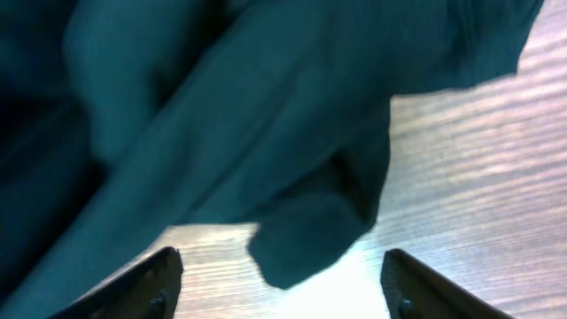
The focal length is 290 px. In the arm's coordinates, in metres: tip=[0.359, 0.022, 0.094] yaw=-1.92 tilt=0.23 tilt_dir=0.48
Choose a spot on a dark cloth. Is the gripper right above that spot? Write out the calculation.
Dark cloth: at (244, 140)
Going straight down, the gripper lands at: (306, 175)
Error right in the image ~ -0.035 m
Error up in the image ~ 0.024 m
Image right, in the arm's axes = (cos(yaw), sin(yaw)) = (cos(-1.92), sin(-1.92)) = (-0.342, -0.940)
Image up, in the arm's axes = (-sin(yaw), cos(yaw)) = (0.940, -0.342)
Move = error right * image right + error up * image up = -0.035 * (-0.342, -0.940) + 0.024 * (0.940, -0.342) = (0.035, 0.025) m
Goal = tip + move = (0.359, 0.022) + (0.035, 0.025) = (0.394, 0.047) m
Length of the move = sqrt(0.035**2 + 0.025**2) = 0.043 m
Lined up (within 0.02 m)? 0.043 >= 0.02, so no
